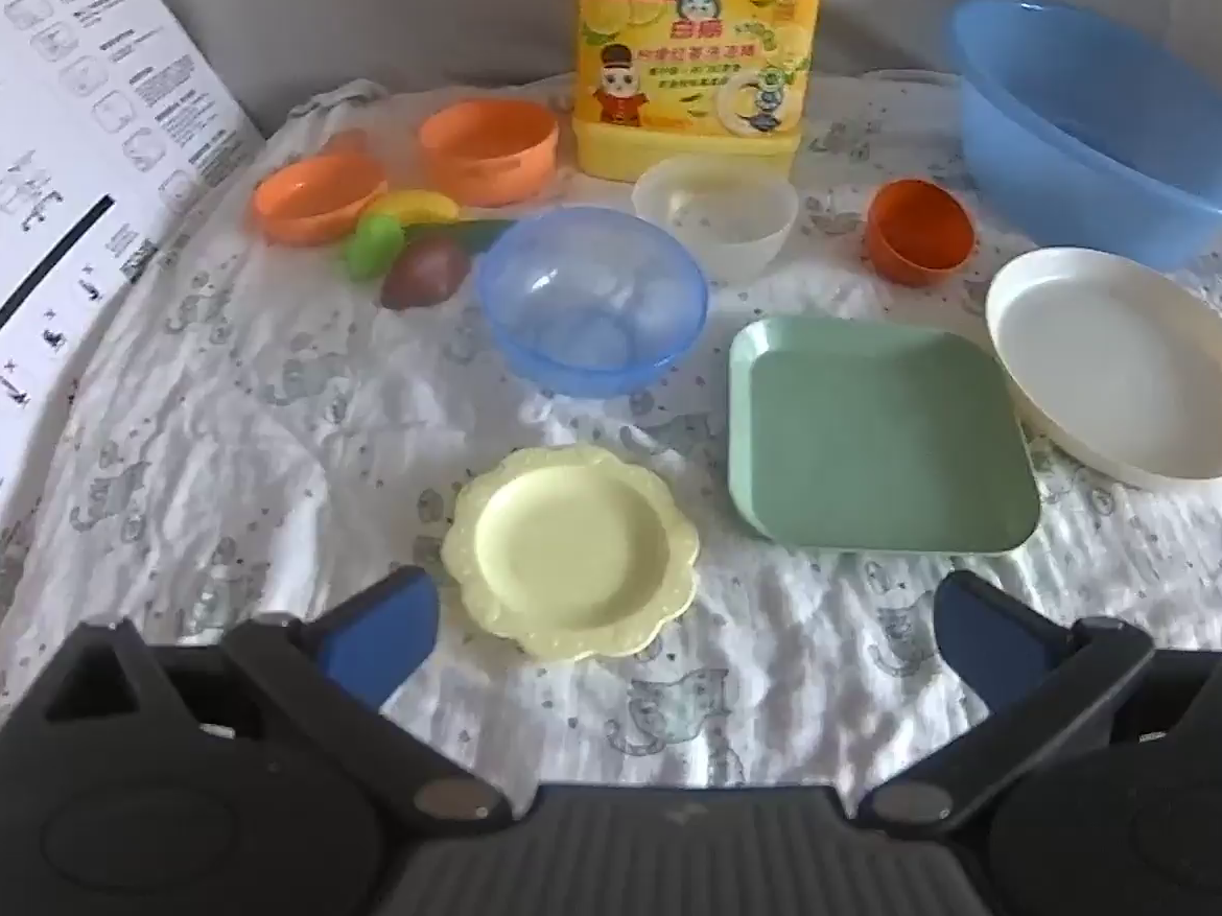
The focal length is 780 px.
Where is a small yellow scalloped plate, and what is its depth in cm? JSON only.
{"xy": [567, 547], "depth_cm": 30.7}
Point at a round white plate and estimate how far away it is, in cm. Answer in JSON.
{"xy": [1119, 363], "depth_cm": 41.0}
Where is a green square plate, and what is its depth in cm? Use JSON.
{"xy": [863, 435], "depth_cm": 36.4}
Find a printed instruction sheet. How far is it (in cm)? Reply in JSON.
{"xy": [39, 208], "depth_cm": 38.0}
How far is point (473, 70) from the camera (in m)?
0.606
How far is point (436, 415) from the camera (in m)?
0.357
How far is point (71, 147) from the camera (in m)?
0.414
